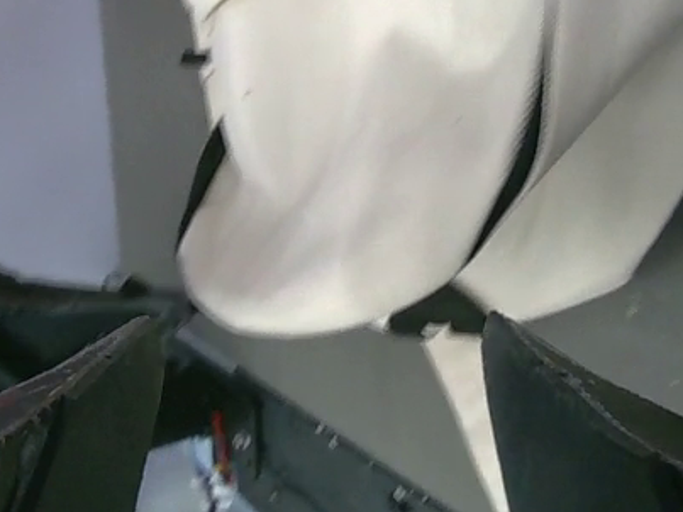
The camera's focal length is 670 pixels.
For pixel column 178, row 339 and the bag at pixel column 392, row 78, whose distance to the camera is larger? pixel column 178, row 339
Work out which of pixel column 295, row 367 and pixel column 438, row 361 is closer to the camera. pixel column 438, row 361
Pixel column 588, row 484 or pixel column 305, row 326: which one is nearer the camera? pixel column 588, row 484
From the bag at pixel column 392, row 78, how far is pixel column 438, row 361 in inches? 6.7
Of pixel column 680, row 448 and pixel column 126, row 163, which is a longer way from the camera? pixel column 126, row 163
